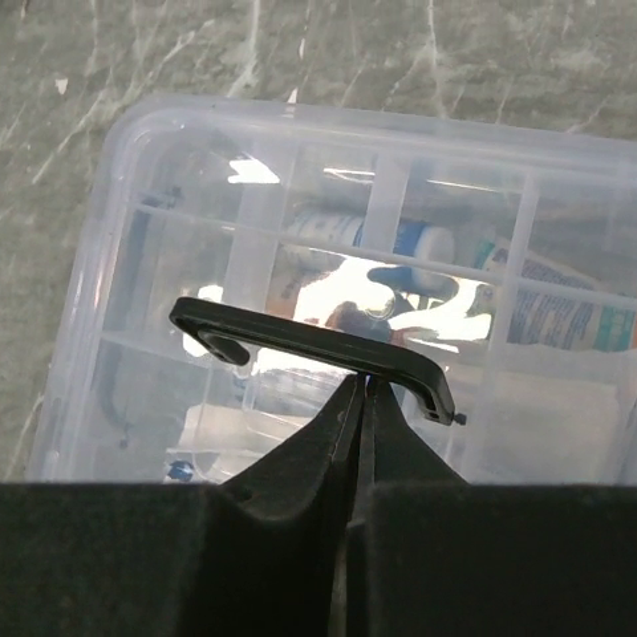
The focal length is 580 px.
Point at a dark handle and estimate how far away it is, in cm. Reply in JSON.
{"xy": [219, 324], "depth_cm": 14.6}
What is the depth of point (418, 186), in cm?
17.2
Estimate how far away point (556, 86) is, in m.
0.287
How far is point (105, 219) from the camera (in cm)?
21.0
